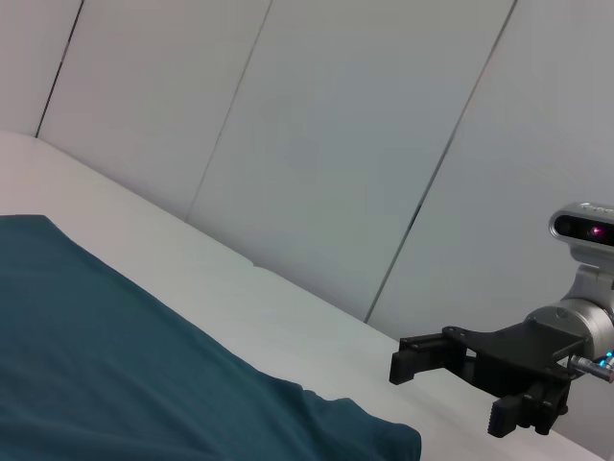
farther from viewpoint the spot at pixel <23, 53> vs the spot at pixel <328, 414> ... the spot at pixel <23, 53>
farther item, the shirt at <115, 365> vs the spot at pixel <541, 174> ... the spot at pixel <541, 174>
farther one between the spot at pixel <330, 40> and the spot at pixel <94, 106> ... the spot at pixel <94, 106>
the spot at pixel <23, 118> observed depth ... 1.160 meters
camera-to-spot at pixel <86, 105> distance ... 1.160 meters
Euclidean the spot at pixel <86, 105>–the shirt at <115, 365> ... 0.818 meters
